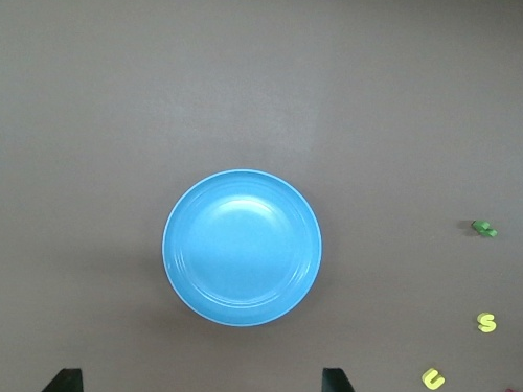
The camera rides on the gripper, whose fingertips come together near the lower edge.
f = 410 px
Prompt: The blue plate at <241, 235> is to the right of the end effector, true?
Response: yes

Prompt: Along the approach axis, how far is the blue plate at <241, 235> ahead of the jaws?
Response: 35.7 centimeters

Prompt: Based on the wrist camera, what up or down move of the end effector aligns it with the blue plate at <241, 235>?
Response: up: 1.6 centimeters

